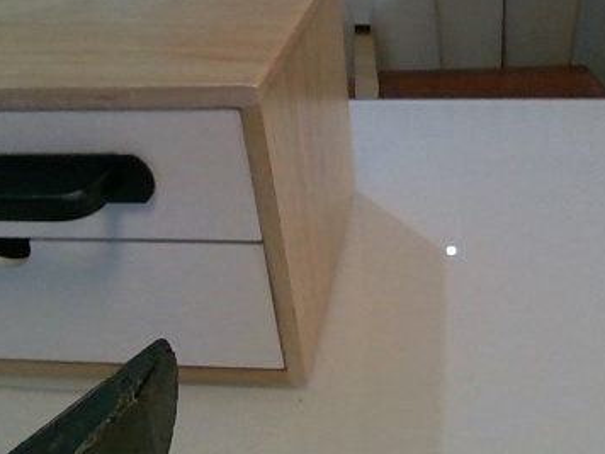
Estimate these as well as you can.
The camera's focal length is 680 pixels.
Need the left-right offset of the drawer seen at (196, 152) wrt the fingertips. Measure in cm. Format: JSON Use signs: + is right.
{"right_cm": -11.3}
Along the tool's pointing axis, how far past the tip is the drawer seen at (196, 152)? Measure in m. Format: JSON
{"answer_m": 0.242}
